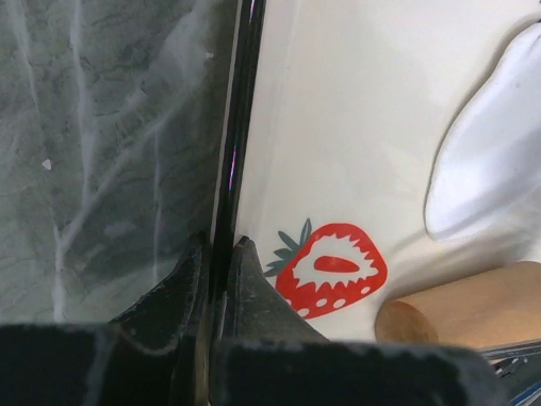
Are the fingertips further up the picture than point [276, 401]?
yes
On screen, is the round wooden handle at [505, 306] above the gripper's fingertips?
no
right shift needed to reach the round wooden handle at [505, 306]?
yes
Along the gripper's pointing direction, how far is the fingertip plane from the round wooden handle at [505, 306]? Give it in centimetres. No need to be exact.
1 cm
